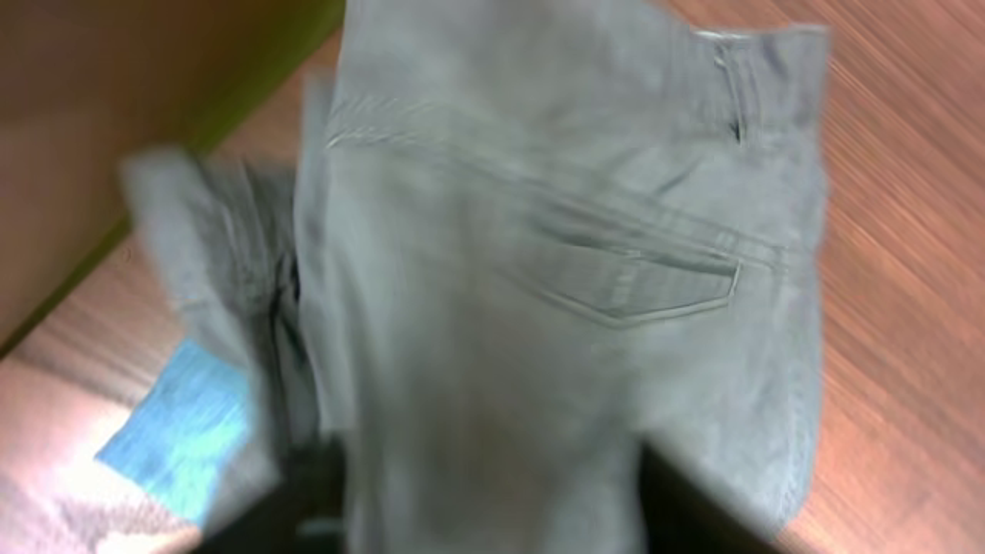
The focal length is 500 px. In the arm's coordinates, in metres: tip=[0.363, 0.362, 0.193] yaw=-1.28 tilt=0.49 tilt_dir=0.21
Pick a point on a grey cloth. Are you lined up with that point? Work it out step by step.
Grey cloth: pixel (534, 260)
Going straight down, the gripper lands at: (476, 344)
Offset right in the picture ≈ 0.030 m
Offset up in the picture ≈ 0.047 m
Picture right, in the arm's axes = (cos(yaw), sin(yaw)) = (cos(-1.28), sin(-1.28)) = (0.287, -0.958)
Picture up, in the arm's axes = (-sin(yaw), cos(yaw)) = (0.958, 0.287)
Move = offset right × picture right + offset up × picture up = 0.030 × (0.287, -0.958) + 0.047 × (0.958, 0.287) = (0.054, -0.015) m
Target = tip + move = (0.363, 0.362) + (0.054, -0.015) = (0.417, 0.347) m
Distance to move = √(0.054² + (-0.015)²) = 0.056 m
Lined up (within 0.02 m)? 0.056 ≥ 0.02, so no
